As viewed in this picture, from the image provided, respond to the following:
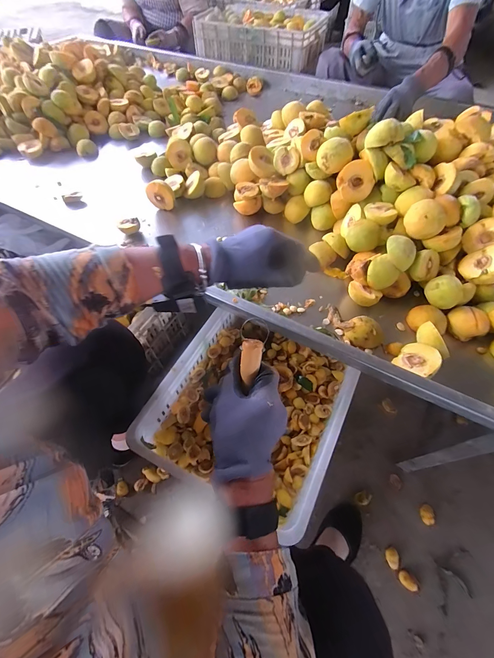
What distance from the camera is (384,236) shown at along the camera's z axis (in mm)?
571

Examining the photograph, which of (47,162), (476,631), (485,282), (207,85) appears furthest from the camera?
(207,85)

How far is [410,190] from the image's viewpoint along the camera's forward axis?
21.58 inches

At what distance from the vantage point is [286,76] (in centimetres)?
113.6

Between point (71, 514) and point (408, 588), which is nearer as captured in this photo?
point (71, 514)

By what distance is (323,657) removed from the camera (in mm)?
279

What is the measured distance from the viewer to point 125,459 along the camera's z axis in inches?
30.19

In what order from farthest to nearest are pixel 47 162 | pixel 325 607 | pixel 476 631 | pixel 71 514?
pixel 47 162 → pixel 476 631 → pixel 325 607 → pixel 71 514

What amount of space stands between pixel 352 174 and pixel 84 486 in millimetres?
665

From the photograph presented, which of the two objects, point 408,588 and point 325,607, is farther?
point 408,588

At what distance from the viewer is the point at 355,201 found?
0.612 metres

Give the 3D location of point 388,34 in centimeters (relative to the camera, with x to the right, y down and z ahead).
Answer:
(57.0, -118.1, 114.4)

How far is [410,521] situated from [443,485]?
0.410 ft

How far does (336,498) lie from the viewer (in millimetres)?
732

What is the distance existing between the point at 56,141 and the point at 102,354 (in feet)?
2.686

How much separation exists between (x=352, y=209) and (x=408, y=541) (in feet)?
2.638

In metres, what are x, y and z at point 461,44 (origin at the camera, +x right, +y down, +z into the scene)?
(0.705, -0.935, 0.936)

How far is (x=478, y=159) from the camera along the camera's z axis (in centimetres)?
56.5

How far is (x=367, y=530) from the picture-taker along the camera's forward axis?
2.409 ft

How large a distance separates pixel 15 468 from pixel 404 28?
1709 millimetres

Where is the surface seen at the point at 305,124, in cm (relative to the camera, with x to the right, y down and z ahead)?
(14.6, -51.0, 71.2)

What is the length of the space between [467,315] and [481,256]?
0.370 ft

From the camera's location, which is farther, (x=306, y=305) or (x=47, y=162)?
(x=47, y=162)
